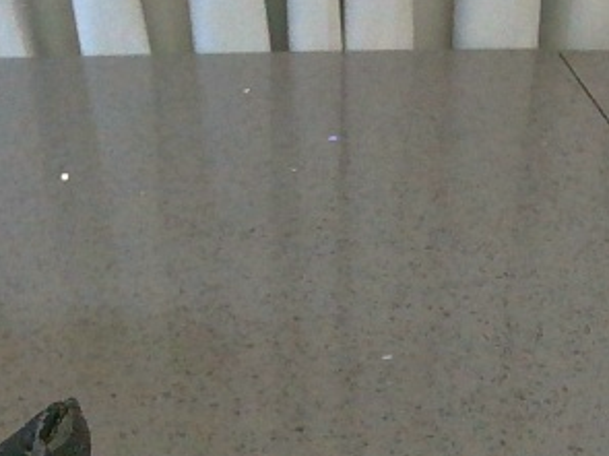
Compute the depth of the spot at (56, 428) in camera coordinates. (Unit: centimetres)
9.3 centimetres
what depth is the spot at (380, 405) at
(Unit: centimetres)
34.3 centimetres
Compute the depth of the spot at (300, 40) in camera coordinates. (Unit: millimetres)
766 millimetres
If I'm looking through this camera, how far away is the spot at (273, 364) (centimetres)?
36.9 centimetres
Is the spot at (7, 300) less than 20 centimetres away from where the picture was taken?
Nope
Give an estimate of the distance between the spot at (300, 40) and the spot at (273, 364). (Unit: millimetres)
462 millimetres
